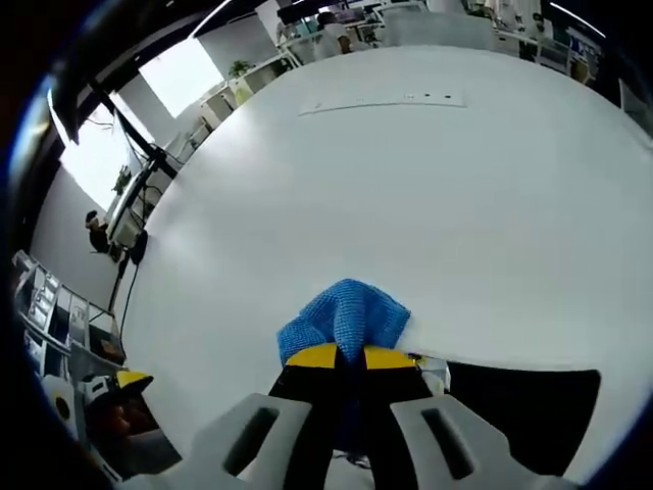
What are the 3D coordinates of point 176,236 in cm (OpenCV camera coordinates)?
(-29.2, -2.0, 30.4)

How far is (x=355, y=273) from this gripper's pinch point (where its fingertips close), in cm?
5.2

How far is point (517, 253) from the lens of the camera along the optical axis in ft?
0.41

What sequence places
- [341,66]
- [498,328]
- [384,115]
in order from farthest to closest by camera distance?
[341,66]
[384,115]
[498,328]

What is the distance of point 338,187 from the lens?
21.6cm

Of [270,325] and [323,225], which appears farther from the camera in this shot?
[323,225]

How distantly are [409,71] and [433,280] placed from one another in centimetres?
47.9

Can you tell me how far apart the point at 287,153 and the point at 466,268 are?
27.5 cm

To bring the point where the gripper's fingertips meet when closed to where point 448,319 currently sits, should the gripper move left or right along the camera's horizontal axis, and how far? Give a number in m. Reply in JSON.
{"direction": "right", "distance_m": 0.062}

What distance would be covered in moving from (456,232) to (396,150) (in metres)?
0.12

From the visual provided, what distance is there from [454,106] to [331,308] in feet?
1.08

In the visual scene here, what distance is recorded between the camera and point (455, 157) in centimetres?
18.8

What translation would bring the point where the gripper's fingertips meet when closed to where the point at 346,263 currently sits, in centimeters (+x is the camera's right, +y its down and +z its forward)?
(-0.5, -4.2, 4.4)

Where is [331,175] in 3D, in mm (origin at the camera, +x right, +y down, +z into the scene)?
(-9, -81, 229)

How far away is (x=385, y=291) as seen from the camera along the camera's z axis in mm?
150

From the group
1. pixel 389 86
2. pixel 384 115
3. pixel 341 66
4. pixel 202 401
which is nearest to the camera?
pixel 202 401

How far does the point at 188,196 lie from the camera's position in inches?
14.41

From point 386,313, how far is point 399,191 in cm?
12.0

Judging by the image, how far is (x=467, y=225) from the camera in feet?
0.50

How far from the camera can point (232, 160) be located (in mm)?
355

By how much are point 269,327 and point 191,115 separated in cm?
514.9

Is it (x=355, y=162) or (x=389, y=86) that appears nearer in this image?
(x=355, y=162)

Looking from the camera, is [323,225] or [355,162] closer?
[323,225]

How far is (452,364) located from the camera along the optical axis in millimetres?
106

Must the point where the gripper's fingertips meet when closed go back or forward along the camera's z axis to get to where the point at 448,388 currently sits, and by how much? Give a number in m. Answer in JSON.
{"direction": "back", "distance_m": 0.029}

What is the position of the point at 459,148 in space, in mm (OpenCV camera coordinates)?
(134, -110, 193)

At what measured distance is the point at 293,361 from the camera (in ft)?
0.28
